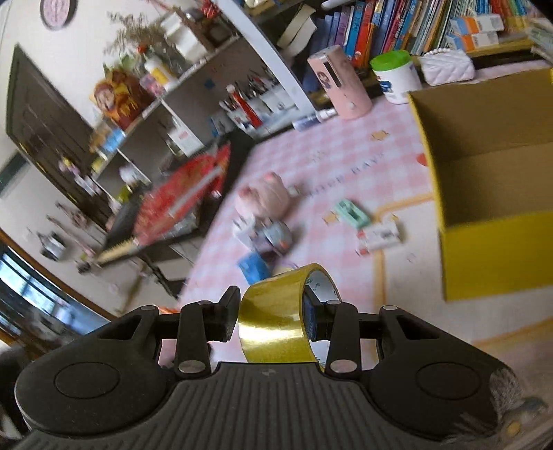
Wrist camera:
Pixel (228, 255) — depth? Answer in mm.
Estimated at 480 mm.
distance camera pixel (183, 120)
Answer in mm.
That's 831 mm.
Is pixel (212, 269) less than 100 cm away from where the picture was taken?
yep
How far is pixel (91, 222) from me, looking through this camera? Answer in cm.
Close to 215.2 cm.
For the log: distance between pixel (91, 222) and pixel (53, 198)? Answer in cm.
About 48.8 cm, straight-line.
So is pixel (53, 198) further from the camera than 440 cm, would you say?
nope
